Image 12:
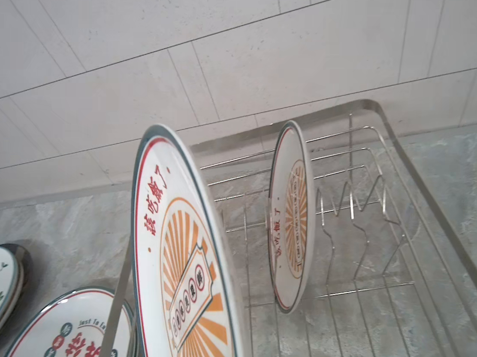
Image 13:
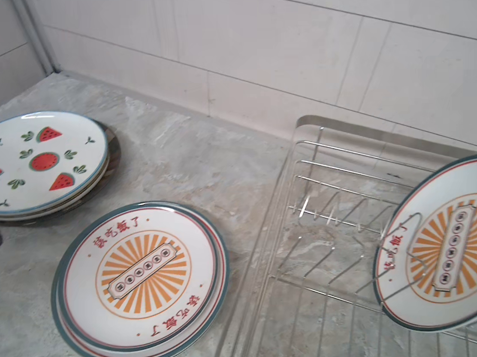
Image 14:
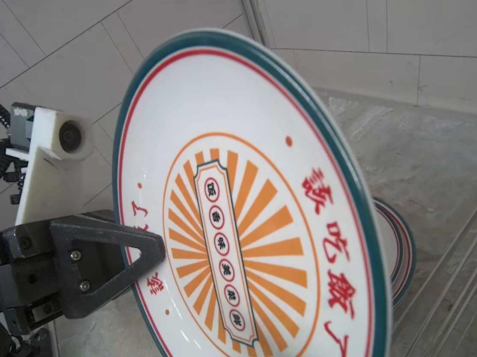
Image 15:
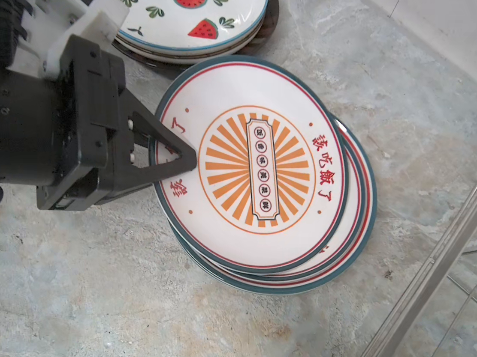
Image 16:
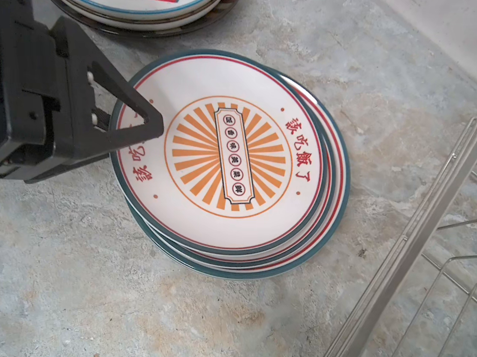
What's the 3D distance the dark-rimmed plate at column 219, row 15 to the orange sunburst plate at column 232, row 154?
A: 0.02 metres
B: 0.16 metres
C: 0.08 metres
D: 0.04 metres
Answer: B
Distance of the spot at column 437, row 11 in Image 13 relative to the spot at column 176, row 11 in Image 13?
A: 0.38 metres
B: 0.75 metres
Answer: A
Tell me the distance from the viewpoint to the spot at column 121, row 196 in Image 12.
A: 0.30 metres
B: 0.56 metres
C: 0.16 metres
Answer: B
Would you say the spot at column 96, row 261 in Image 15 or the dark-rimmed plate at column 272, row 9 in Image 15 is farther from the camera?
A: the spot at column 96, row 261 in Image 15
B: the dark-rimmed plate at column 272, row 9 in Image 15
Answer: B
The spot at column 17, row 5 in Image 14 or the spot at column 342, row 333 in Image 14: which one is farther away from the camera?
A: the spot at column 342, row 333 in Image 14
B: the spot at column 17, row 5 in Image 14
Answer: B
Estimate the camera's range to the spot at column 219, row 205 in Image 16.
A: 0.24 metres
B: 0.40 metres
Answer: A
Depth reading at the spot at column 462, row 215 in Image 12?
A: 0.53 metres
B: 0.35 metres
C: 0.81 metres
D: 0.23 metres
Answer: B
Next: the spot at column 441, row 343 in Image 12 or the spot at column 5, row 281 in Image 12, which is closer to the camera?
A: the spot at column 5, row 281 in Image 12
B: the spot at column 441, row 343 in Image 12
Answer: B
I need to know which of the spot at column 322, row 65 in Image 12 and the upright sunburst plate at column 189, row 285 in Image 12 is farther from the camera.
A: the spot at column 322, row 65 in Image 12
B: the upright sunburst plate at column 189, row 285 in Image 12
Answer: A
